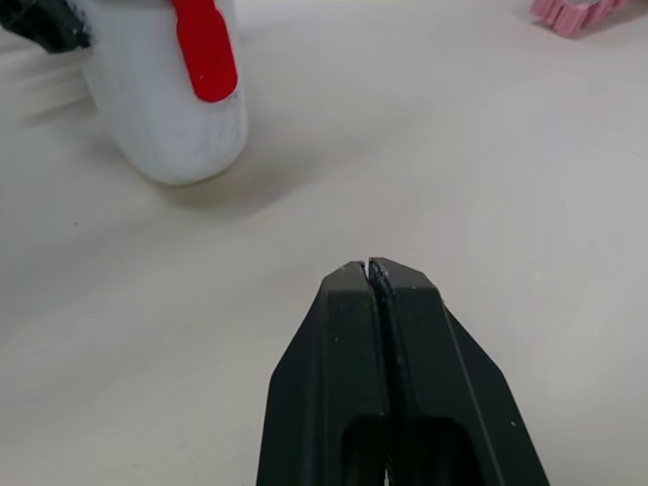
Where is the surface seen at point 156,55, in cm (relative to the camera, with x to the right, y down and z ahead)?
(-5.3, -6.0, 14.6)

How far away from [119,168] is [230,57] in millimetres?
85

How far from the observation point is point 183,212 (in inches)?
7.38

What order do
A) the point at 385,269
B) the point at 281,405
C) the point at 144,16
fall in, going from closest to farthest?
the point at 281,405
the point at 385,269
the point at 144,16

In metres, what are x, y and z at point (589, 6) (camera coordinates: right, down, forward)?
(0.160, -0.143, 0.278)

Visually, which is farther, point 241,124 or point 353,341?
point 241,124

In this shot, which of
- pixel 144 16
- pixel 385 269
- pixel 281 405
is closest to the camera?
pixel 281 405

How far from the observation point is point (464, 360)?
0.07 m

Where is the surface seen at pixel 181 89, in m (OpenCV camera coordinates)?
(-0.048, -0.052, 0.155)

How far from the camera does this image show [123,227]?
0.18 meters

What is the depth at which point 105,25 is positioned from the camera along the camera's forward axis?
0.14m

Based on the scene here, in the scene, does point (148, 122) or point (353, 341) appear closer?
point (353, 341)

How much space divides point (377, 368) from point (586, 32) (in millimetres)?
326

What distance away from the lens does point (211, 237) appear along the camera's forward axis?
17.8 centimetres

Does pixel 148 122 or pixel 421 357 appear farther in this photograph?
pixel 148 122

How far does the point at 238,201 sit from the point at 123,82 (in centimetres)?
6.0

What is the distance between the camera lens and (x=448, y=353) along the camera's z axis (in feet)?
0.21

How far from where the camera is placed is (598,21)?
30.2 cm

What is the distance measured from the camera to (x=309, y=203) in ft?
0.61

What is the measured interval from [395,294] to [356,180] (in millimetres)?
128

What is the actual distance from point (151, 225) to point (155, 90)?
5.4 centimetres

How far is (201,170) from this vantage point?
0.17 meters
